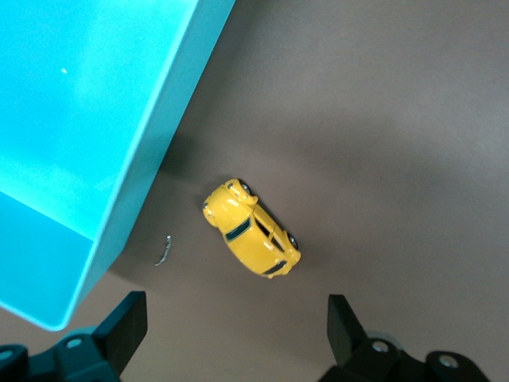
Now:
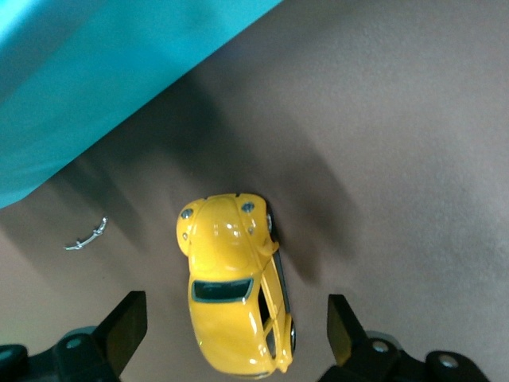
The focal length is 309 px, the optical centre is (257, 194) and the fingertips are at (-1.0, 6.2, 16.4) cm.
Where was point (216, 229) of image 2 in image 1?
[223, 205]
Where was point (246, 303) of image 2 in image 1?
[252, 229]
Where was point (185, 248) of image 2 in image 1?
[213, 222]
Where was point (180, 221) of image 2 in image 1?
[204, 210]
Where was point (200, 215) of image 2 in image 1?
[211, 202]
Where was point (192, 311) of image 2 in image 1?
[230, 247]
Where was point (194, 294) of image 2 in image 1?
[227, 239]
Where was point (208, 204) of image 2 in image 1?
[212, 196]
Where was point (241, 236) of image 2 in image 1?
[234, 201]
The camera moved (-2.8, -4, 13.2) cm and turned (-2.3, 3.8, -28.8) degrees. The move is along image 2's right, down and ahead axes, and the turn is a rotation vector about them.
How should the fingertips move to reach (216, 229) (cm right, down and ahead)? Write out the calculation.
In image 1: (223, 205)
Lens distortion: small
Without the rotation = (223, 205) rotated by (2.3, -3.8, 28.8) degrees = (205, 170)
Disparity in y = 170 − 229 = -59 px
Pixels from centre = 170 − 194 = -24 px
Depth = (focal length × move down − pixels from centre × move ahead) ÷ disparity = (309 × (-4) − (-24) × 13.2) ÷ (-59) = (-1236 − (-316.8)) ÷ (-59) = -919.2 ÷ (-59) = 15.6 cm
Right of the camera = (x − centre x) × depth ÷ focal length = (216 − 257) × 15.6 ÷ 309 = -2.1 cm
Down from the camera = (y − centre y) × depth ÷ focal length = (229 − 194) × 15.6 ÷ 309 = 1.8 cm
Offset = (right, down, depth) − fingertips = (-2.1, 1.8, 15.6) − (-1.0, 6.2, 16.4) = (-1.1, -4.4, -0.8) cm
If I closed now, would that point be between the fingertips? no
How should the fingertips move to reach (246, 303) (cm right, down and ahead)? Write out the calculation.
In image 1: (252, 229)
Lens distortion: small
Without the rotation = (252, 229) rotated by (2.3, -3.8, 28.8) degrees = (219, 205)
Disparity in y = 205 − 303 = -98 px
Pixels from centre = 205 − 194 = 11 px
Depth = (focal length × move down − pixels from centre × move ahead) ÷ disparity = (309 × (-4) − 11 × 13.2) ÷ (-98) = (-1236 − 145.2) ÷ (-98) = -1381.2 ÷ (-98) = 14.1 cm
Right of the camera = (x − centre x) × depth ÷ focal length = (246 − 257) × 14.1 ÷ 309 = -0.5 cm
Down from the camera = (y − centre y) × depth ÷ focal length = (303 − 194) × 14.1 ÷ 309 = 5.0 cm
Offset = (right, down, depth) − fingertips = (-0.5, 5.0, 14.1) − (-1.0, 6.2, 16.4) = (0.5, -1.2, -2.3) cm
If I closed now, would that point be between the fingertips? maybe
